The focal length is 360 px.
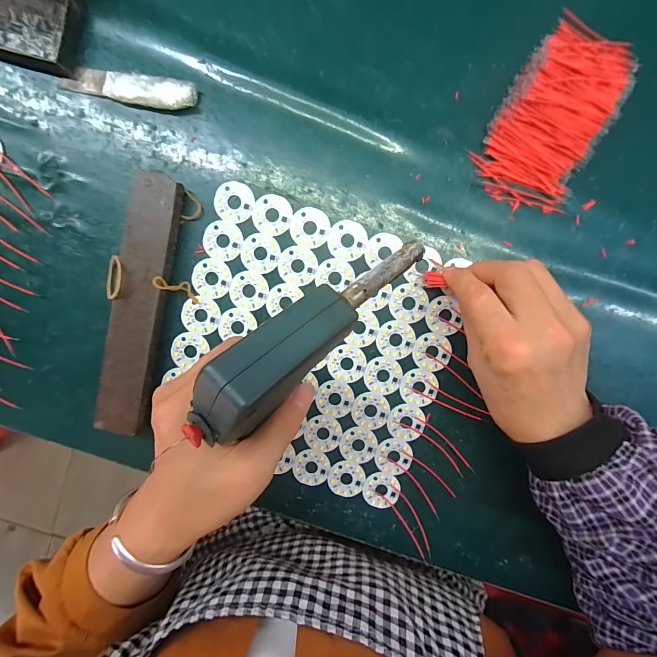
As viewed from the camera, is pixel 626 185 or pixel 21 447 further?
pixel 21 447

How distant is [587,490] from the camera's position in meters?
0.23

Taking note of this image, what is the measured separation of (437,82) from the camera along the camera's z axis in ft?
0.89

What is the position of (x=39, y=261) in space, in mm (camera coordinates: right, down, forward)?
(-231, -54, 288)

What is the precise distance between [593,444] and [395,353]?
0.14 metres

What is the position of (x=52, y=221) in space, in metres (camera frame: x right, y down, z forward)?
(-0.219, -0.085, 0.286)

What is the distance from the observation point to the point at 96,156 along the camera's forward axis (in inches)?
11.13

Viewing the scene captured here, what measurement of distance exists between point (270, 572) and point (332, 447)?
96 mm

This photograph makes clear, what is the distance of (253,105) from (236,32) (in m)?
0.06

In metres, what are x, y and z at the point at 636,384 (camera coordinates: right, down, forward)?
(0.249, 0.045, 0.292)

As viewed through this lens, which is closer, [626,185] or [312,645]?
[312,645]

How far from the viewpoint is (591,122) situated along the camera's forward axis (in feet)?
0.85

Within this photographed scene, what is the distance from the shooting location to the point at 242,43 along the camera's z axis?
0.884ft

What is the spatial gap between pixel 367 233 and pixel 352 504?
225mm

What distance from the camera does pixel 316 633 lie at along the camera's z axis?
8.31 inches

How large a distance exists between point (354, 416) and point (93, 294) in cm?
23.3

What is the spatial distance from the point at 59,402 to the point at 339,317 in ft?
0.86

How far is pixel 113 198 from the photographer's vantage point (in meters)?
0.28

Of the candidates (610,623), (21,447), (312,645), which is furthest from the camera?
(21,447)

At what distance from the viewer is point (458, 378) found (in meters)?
0.29

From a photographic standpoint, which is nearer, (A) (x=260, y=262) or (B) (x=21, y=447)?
(A) (x=260, y=262)

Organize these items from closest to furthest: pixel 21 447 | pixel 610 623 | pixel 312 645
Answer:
1. pixel 312 645
2. pixel 610 623
3. pixel 21 447

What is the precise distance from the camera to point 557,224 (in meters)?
0.28
